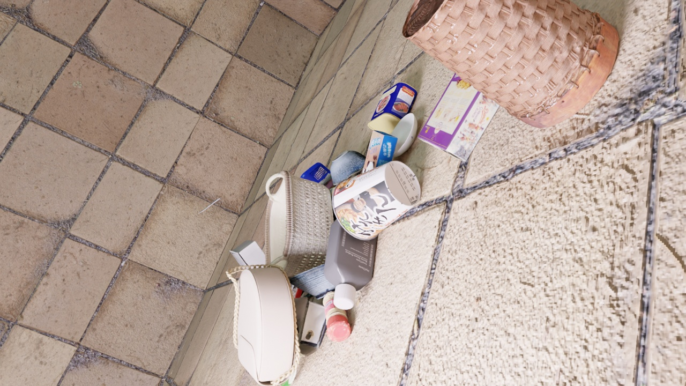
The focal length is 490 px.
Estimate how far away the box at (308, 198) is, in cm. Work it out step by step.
Opposite edges: (290, 175), (333, 221)
Real span ≈ 16.8 cm
Apparent span = √((333 − 290)² + (221 − 175)²) = 63 px
Depth = focal length × real span ÷ apparent span = 490 × 16.8 ÷ 63 = 130.7 cm
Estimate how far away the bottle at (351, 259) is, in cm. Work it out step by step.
Opposite edges: (335, 220), (349, 309)
Real span ≈ 16.5 cm
Apparent span = √((349 − 335)² + (309 − 220)²) = 90 px
Depth = focal length × real span ÷ apparent span = 490 × 16.5 ÷ 90 = 89.8 cm
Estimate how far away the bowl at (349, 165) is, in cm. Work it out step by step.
Opposite edges: (330, 173), (364, 155)
Real span ≈ 9.5 cm
Apparent span = √((364 − 330)² + (173 − 155)²) = 38 px
Depth = focal length × real span ÷ apparent span = 490 × 9.5 ÷ 38 = 122.5 cm
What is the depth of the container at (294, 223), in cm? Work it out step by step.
Opposite edges: (290, 174), (288, 276)
Real span ≈ 23.9 cm
Apparent span = √((290 − 288)² + (276 − 174)²) = 102 px
Depth = focal length × real span ÷ apparent span = 490 × 23.9 ÷ 102 = 114.8 cm
